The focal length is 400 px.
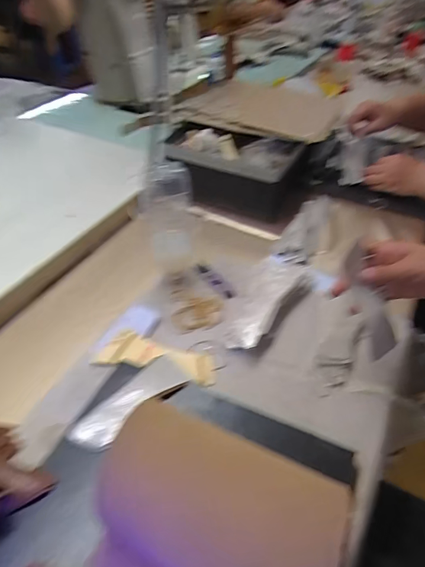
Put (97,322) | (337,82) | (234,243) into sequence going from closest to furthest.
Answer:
(97,322) < (234,243) < (337,82)

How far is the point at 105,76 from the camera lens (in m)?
1.118

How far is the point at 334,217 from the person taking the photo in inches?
30.75

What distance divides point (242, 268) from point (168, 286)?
5.05 inches

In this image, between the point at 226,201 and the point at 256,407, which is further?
the point at 226,201

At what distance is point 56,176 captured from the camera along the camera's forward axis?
87.3 centimetres

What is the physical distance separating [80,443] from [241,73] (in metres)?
1.305

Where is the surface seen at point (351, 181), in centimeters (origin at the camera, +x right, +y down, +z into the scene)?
(29.1, -21.3, 83.3)

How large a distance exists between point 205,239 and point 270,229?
129 mm

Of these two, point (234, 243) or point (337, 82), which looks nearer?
point (234, 243)

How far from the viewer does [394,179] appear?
77.6 centimetres

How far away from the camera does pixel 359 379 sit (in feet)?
1.687

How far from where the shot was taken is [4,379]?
545 mm

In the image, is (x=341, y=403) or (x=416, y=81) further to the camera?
(x=416, y=81)

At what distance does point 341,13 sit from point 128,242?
5.786 ft

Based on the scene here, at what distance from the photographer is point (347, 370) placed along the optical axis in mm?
518

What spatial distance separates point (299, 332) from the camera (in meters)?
0.566

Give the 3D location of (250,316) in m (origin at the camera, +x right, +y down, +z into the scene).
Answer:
(0.053, 0.047, 0.558)

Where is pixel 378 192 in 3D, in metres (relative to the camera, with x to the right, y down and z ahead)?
(0.333, -0.182, 0.801)

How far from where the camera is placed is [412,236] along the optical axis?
2.528ft

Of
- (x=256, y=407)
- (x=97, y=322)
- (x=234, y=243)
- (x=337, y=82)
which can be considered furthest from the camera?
(x=337, y=82)

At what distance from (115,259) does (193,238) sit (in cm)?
14.9

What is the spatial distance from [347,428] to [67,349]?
1.304 ft
